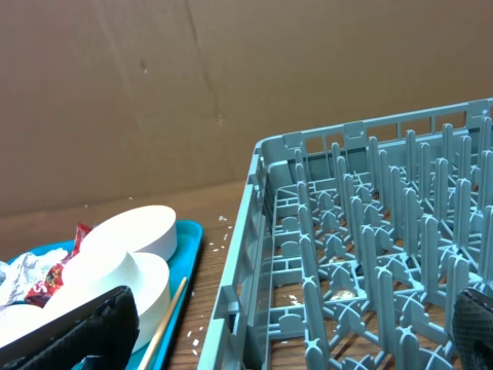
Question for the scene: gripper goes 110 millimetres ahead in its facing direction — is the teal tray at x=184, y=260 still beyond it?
yes
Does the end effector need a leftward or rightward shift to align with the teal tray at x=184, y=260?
left
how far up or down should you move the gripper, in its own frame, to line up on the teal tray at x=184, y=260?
down 195 millimetres
